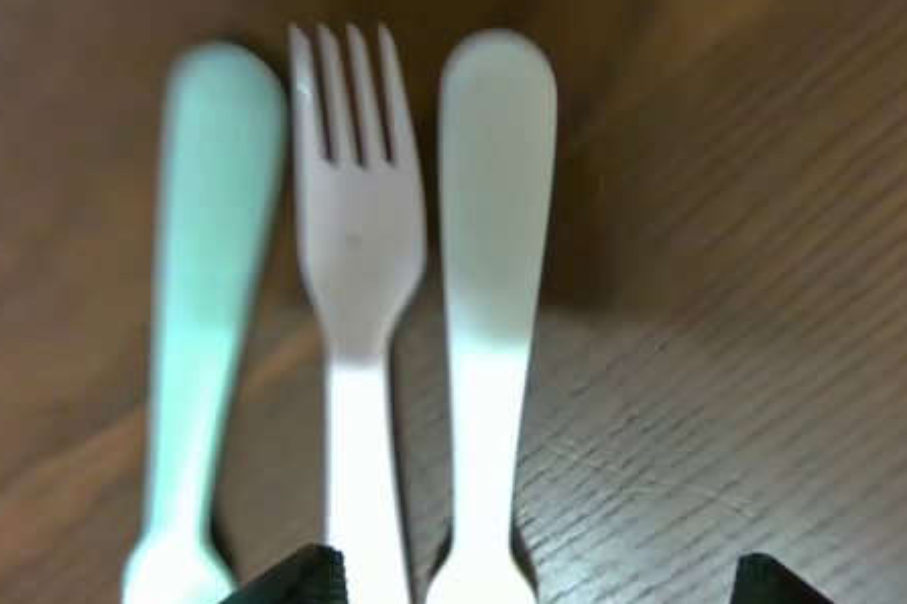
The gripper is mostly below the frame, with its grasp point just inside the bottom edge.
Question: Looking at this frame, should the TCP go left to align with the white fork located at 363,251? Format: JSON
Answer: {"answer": true}

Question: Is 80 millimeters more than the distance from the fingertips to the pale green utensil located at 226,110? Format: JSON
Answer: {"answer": false}

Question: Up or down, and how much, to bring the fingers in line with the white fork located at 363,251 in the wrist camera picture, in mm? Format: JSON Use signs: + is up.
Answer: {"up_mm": 34}

